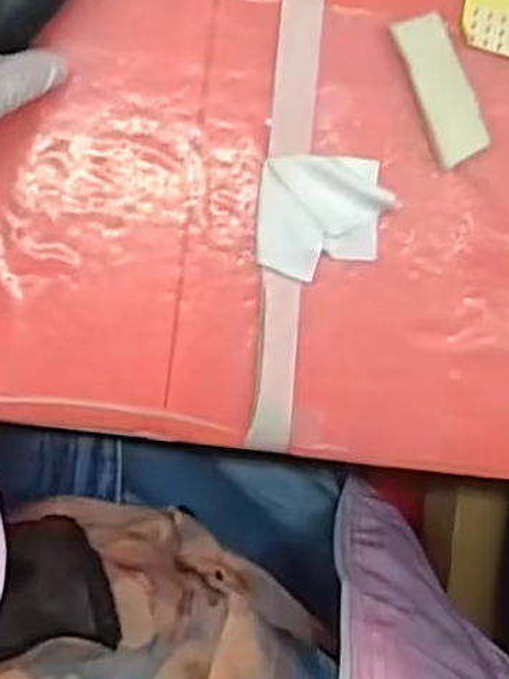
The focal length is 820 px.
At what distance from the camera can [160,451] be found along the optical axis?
46.6 centimetres

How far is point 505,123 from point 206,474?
0.818 feet

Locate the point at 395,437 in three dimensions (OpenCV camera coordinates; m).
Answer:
(0.063, 0.041, 0.379)

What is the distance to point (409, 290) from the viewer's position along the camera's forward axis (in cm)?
37.3

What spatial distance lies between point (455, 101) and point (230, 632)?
0.238 metres

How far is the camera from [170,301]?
36.3 centimetres

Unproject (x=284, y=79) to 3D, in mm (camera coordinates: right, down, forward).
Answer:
(14, -120, 359)

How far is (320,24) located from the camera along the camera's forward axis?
14.11 inches

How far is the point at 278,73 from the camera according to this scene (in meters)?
0.358

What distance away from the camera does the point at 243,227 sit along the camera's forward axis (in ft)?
1.192

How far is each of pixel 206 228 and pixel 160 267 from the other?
2.6 centimetres

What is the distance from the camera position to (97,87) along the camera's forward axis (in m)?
0.351

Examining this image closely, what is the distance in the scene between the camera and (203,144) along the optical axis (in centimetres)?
35.8

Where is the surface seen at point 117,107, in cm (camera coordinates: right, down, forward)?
(-6.1, -10.4, 35.3)

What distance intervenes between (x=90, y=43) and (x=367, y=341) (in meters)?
0.183

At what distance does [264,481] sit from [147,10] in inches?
11.18

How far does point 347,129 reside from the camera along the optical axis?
0.367 meters
